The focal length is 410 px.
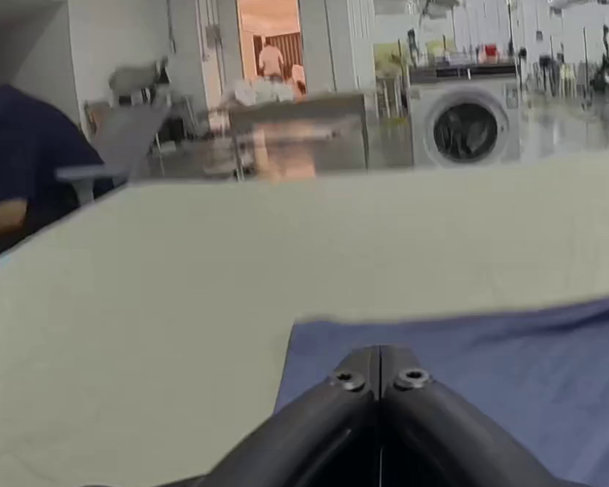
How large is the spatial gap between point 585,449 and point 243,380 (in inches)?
12.46

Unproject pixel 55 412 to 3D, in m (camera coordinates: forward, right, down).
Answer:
(0.374, -0.266, 0.185)

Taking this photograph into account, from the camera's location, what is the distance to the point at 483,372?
359 millimetres

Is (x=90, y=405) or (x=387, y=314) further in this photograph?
(x=387, y=314)

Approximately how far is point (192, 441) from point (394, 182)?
778mm

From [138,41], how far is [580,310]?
700.0 cm

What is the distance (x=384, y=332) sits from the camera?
1.455 ft

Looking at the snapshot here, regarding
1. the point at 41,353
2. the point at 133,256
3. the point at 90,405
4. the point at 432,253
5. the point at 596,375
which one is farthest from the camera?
the point at 133,256

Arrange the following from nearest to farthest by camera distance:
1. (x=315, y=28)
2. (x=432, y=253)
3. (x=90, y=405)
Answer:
1. (x=90, y=405)
2. (x=432, y=253)
3. (x=315, y=28)

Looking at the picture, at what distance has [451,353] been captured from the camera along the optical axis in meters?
0.391

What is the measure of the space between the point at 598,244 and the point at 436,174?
1.734 ft

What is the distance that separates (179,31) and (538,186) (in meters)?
6.840

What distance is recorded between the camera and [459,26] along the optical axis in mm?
6816

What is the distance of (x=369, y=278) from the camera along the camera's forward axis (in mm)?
564

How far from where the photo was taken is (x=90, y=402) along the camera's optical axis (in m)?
0.391

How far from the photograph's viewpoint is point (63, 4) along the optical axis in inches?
171.58

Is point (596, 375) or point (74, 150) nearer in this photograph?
point (596, 375)

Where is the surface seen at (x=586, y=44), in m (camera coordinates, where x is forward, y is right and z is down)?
(6.046, 5.433, -3.739)

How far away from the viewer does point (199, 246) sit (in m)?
0.756

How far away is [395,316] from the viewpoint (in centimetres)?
47.0

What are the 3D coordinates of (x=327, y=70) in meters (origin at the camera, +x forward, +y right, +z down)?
(6.596, 0.331, -2.930)

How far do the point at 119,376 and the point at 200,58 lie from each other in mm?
6781

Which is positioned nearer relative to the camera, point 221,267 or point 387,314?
point 387,314
